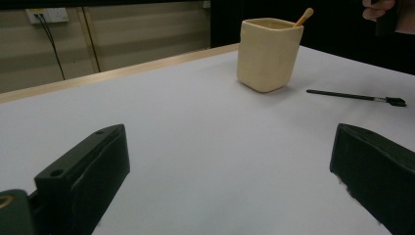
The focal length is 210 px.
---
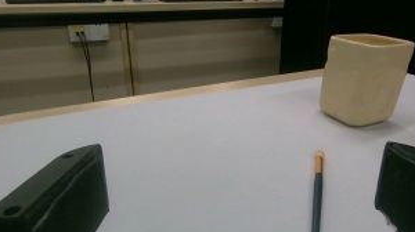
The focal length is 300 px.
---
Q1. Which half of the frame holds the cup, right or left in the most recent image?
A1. right

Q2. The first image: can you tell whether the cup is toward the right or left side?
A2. right

